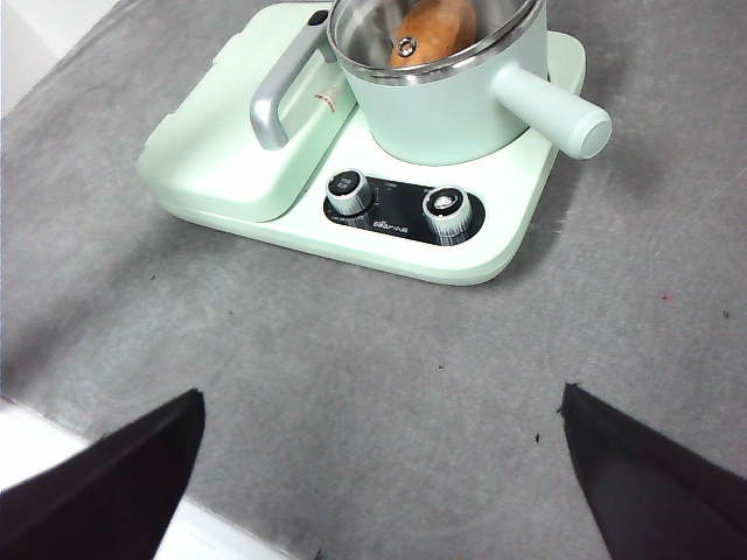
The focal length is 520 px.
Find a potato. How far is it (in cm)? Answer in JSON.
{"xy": [434, 30], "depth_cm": 38.2}
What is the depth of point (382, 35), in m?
0.410
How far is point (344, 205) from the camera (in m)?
0.410
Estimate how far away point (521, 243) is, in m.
0.427
